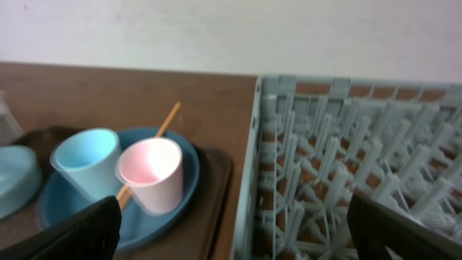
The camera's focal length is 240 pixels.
Q1. gripper pushed 4.3 inches where it points... still short of the small pale blue bowl located at (29, 180)? True or false?
A1. true

Q2. The white-pink cup located at (149, 165) sits on which side of the fingers, left or right?
A2. left

Q3. The light blue cup located at (84, 158) — left of the gripper or not? True or false?
A3. true

Q4. How far to the left or right of where the gripper is pointing is the small pale blue bowl located at (29, 180)? Round it.
A4. 11 inches left

